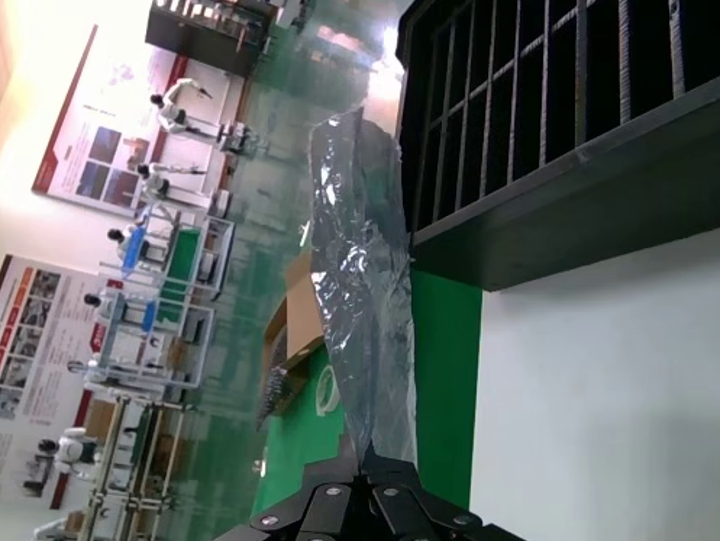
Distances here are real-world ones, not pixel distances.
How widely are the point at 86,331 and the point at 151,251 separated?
1505mm

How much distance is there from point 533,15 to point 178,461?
21.589 ft

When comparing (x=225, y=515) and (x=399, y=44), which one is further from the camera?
(x=225, y=515)

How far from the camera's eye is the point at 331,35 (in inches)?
197.16

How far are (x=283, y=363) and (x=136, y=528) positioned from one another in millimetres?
6072

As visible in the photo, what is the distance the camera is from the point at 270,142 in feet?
20.757

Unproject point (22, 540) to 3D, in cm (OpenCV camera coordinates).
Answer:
(-386.2, 308.5, 640.8)

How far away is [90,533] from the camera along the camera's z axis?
18.051ft

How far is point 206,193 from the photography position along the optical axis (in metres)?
7.528

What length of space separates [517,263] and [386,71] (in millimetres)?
3172

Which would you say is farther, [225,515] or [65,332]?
[65,332]

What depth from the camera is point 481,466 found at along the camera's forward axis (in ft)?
2.008

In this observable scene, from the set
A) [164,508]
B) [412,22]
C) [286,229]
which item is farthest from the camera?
[164,508]

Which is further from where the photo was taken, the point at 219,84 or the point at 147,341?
the point at 219,84

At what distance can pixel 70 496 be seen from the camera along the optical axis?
21.877 feet

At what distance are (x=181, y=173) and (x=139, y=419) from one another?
10.250 ft

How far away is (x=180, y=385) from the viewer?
619.6 cm

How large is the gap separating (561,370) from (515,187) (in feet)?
0.685

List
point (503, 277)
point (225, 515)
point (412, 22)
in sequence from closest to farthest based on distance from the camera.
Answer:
point (503, 277) → point (412, 22) → point (225, 515)

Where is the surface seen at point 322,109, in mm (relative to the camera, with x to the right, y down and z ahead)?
(-314, -1340, 4676)

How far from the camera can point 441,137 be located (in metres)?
0.605

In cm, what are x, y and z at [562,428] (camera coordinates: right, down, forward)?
(18.2, 14.2, 52.5)

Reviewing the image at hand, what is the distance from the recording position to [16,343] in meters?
6.679
